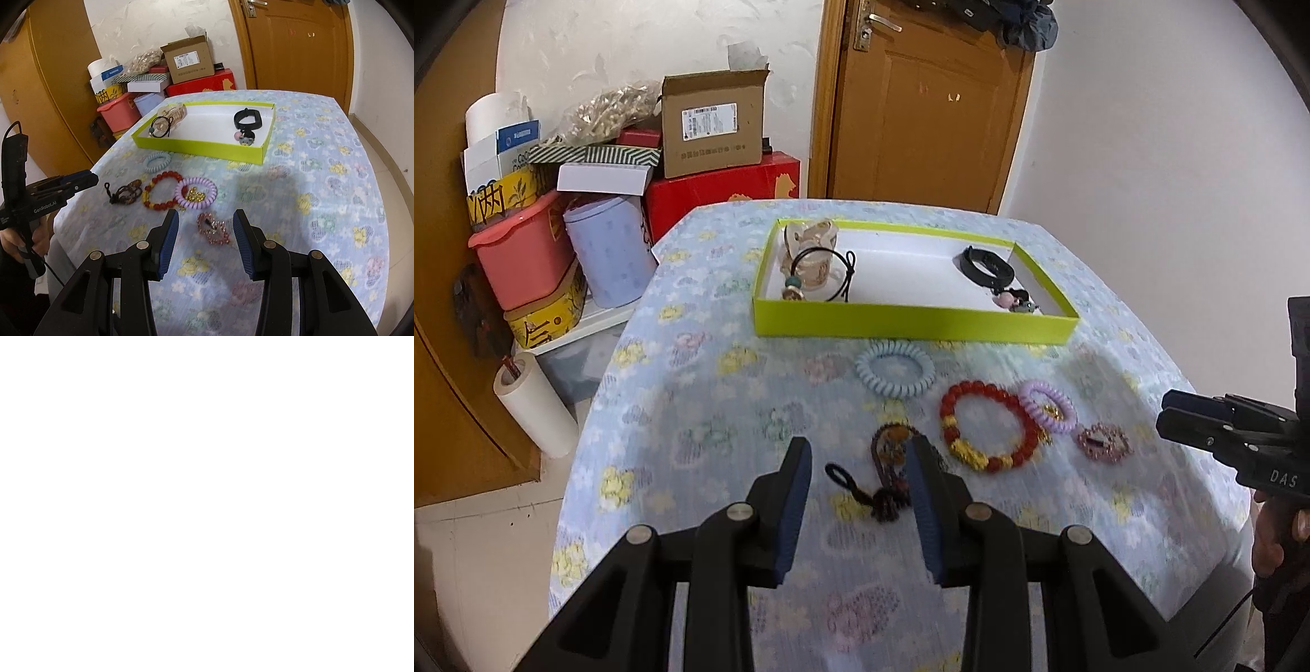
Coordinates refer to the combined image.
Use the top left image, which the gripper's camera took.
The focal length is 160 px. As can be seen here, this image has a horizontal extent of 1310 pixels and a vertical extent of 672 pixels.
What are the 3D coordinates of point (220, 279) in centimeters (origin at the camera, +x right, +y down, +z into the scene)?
(1.4, 10.8, 13.1)

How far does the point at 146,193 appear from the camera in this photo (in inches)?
9.07

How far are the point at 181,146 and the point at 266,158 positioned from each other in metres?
0.14

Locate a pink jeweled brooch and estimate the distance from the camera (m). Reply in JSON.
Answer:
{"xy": [213, 228], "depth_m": 0.175}

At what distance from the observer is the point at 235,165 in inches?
9.36

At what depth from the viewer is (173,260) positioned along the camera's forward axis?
15.4 centimetres

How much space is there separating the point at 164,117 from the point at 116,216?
227mm

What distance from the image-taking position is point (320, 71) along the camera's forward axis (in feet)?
2.52

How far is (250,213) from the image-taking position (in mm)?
177

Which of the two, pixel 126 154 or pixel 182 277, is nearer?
pixel 182 277

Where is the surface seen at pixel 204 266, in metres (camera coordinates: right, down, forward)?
(-0.003, 0.101, 0.145)

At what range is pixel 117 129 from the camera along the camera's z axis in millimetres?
915

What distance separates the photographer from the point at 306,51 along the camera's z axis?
2.298ft

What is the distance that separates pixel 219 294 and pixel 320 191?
170mm

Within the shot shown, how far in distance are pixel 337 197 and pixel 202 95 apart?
47.5cm

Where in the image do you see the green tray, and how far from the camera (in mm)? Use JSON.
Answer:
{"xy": [206, 151], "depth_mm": 255}

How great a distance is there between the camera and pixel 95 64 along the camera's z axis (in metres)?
0.66

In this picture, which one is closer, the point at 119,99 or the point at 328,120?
the point at 328,120

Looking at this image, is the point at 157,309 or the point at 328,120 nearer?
the point at 157,309
